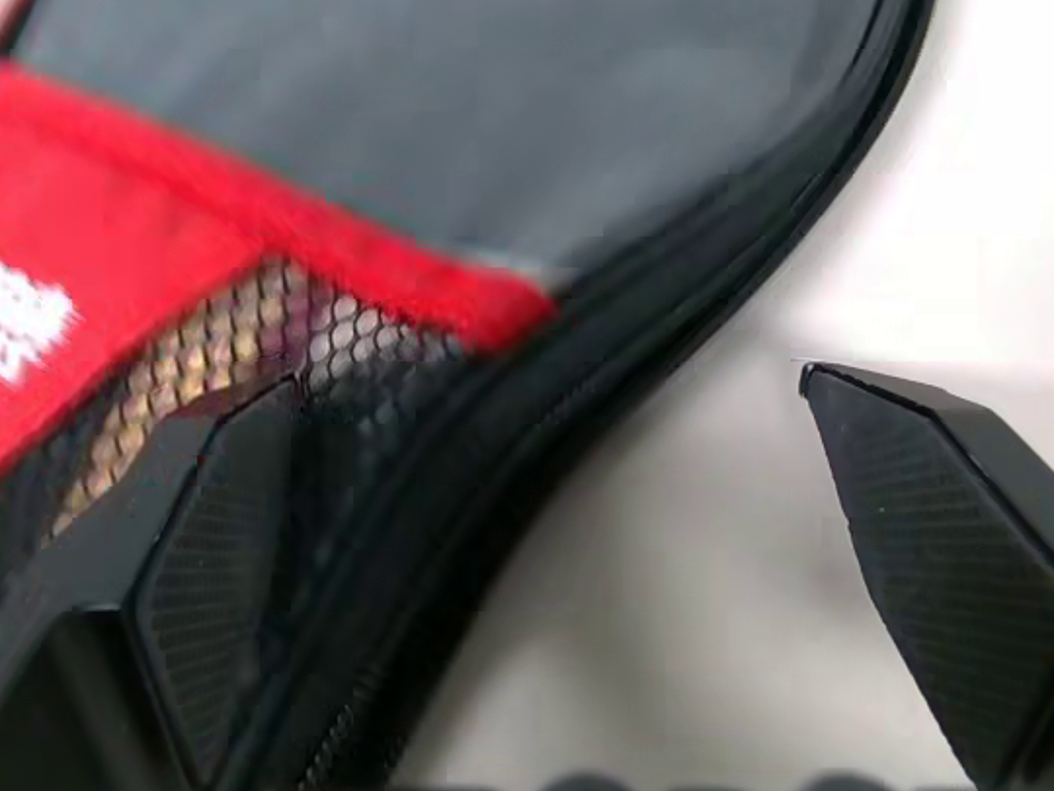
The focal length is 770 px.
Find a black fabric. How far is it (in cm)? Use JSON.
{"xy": [510, 57], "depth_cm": 13.1}
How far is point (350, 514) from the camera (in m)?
0.10
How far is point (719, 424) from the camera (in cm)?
11.5
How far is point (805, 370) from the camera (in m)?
0.11
